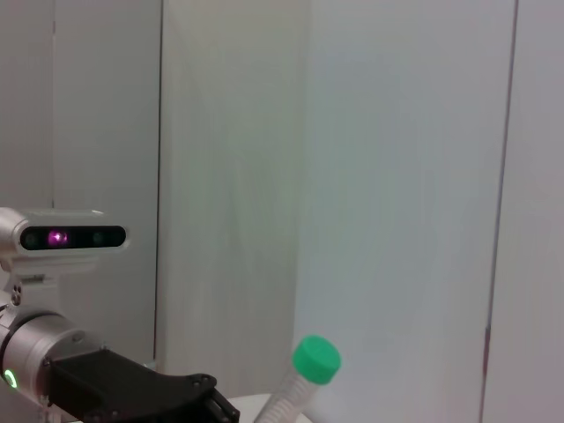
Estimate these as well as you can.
more remote of the spot at [100, 240] and the spot at [154, 274] = spot at [154, 274]
the spot at [136, 200] camera depth (millimetres) = 1429
the spot at [518, 275] distance from lens (millimetres) = 465
lens-to-spot at [185, 118] distance (millimetres) = 1324
